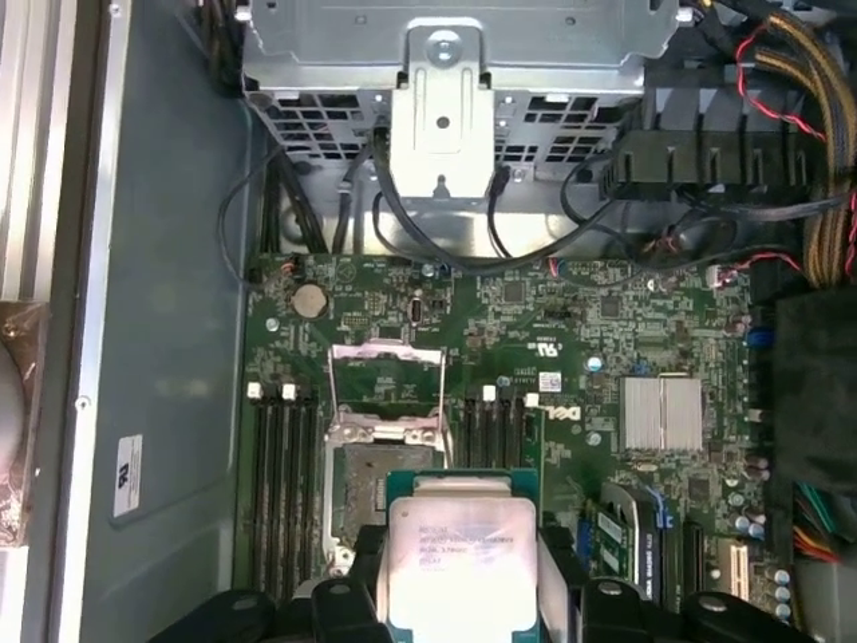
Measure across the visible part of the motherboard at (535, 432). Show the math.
True span ≈ 30.6 cm
Opposite edges: (241, 420), (753, 442)
Apparent span = sqrt((753 - 241)^2 + (442 - 420)^2) = 512 px
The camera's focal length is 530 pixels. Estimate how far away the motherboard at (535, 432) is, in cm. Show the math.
Depth = focal length * true span / apparent span = 530 * 30.6 / 512 = 31.7 cm
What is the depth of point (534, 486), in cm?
16.0
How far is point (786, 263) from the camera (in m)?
0.29
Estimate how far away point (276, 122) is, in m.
0.29
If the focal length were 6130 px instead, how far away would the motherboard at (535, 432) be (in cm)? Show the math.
Depth = focal length * true span / apparent span = 6130 * 30.6 / 512 = 366.4 cm
